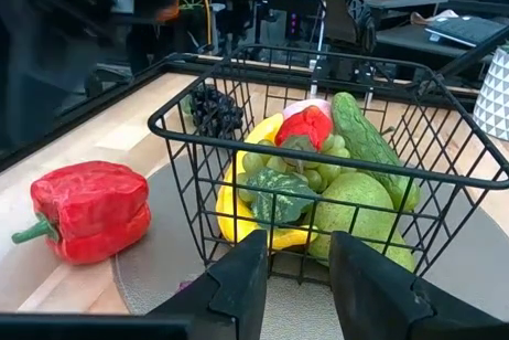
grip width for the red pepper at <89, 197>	4 in
